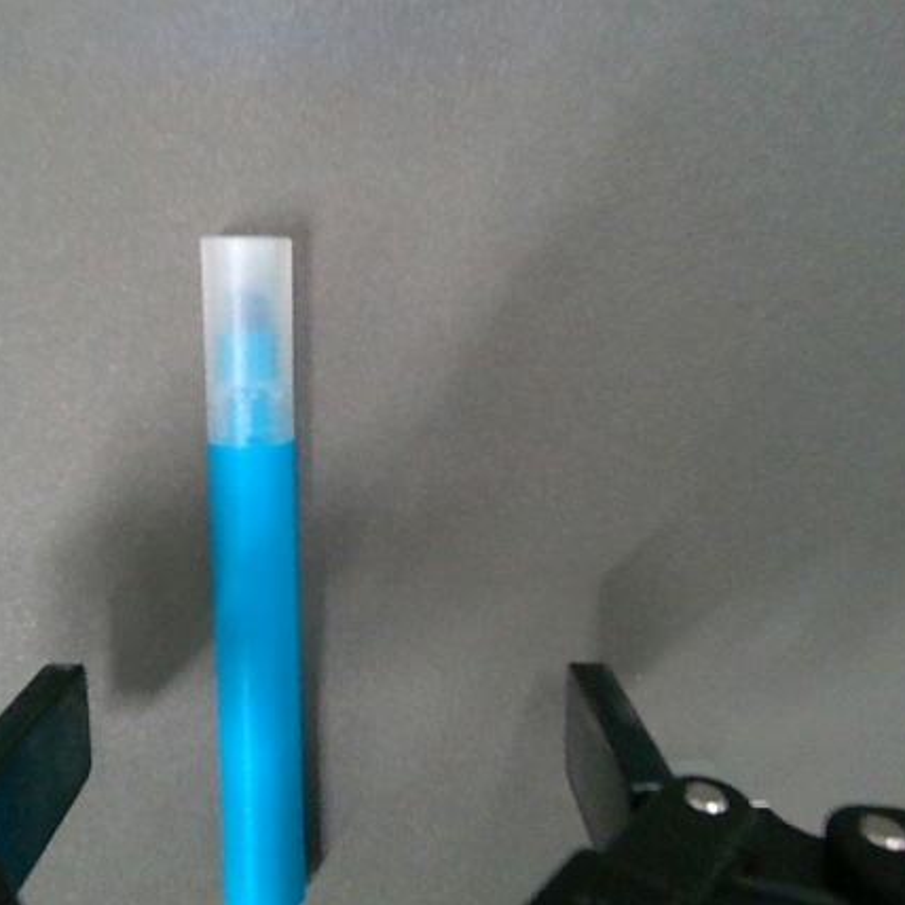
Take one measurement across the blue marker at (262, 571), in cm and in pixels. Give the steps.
Real span ~ 1.4 cm
Edges: (213, 573), (296, 571)
Apparent span = sqrt((296 - 213)**2 + (573 - 571)**2) = 83 px
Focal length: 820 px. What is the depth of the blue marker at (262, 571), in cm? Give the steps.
Depth = focal length * real span / apparent span = 820 * 1.4 / 83 = 13.8 cm
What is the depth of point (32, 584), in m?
0.153
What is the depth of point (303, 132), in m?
0.141
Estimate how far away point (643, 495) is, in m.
0.153
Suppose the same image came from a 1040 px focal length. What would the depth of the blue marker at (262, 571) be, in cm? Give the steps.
Depth = focal length * real span / apparent span = 1040 * 1.4 / 83 = 17.5 cm
